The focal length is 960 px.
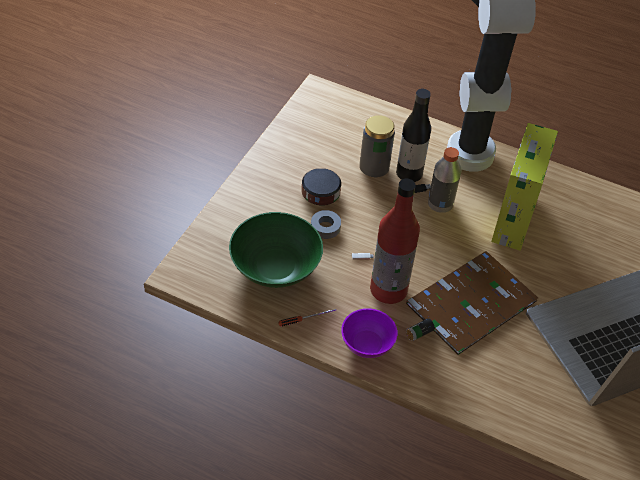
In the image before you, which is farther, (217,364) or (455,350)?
(217,364)

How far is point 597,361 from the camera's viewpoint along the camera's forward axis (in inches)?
71.43

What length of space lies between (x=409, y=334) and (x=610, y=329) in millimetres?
396

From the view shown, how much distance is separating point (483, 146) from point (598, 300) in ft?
1.426

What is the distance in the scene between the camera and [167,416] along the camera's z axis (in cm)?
248.9

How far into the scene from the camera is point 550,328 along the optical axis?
1.860 m

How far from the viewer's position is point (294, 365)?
8.564 feet

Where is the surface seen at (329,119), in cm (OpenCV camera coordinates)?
(2.2, -28.1, 223.2)

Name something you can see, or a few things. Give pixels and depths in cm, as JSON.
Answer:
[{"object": "bowl", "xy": [369, 333], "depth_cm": 183.9}, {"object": "bottle", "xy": [445, 181], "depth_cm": 198.7}]

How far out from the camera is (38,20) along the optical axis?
3.524 metres

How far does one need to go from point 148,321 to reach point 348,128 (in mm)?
865

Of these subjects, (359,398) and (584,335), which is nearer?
(584,335)

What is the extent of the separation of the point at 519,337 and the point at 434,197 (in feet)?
1.186

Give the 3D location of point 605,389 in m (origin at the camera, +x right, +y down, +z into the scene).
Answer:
(0.507, 0.266, 1.702)

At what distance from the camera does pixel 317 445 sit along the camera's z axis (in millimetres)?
2457

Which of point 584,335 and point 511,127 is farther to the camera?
point 511,127

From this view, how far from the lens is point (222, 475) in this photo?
238.9 cm

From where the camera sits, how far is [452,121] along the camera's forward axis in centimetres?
328.4
